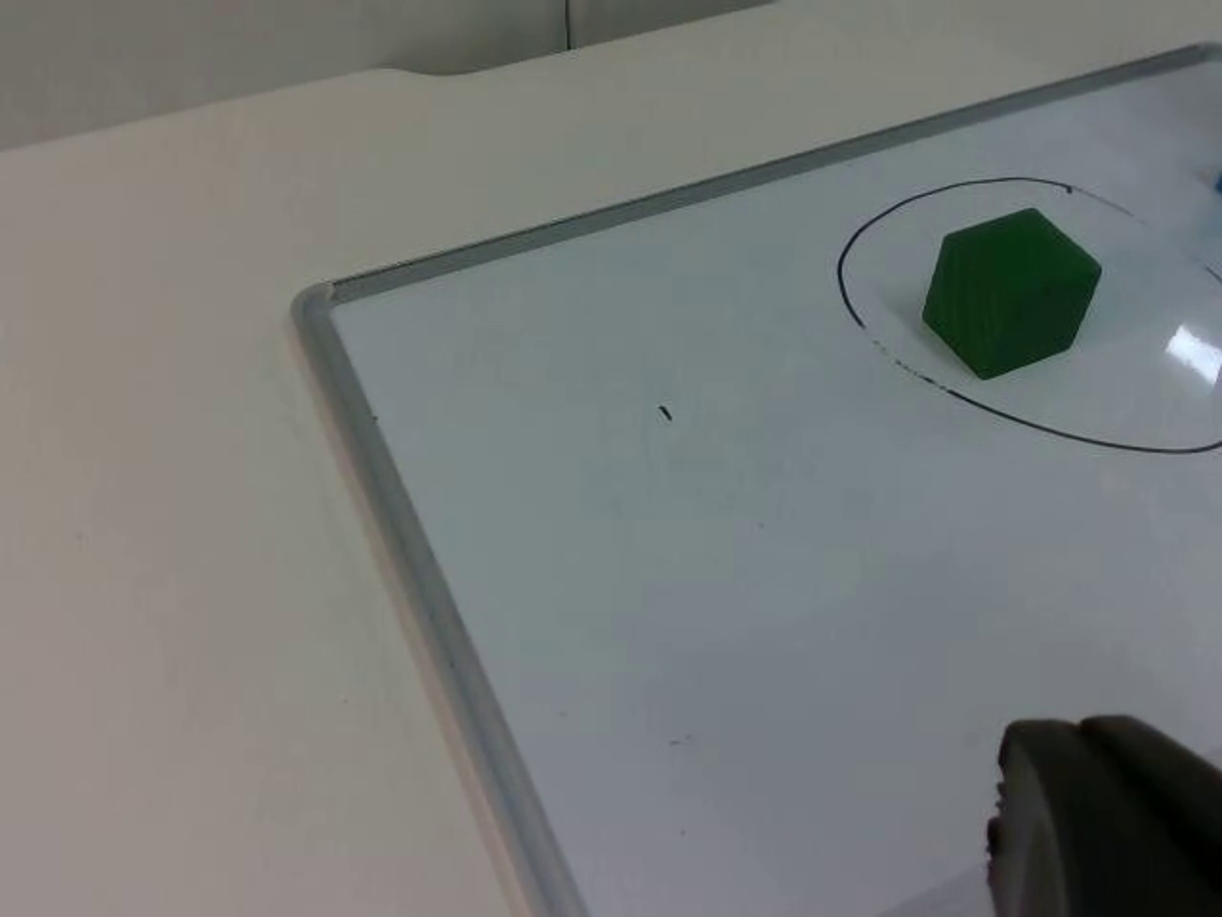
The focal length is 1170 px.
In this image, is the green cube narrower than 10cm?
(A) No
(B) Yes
(B) Yes
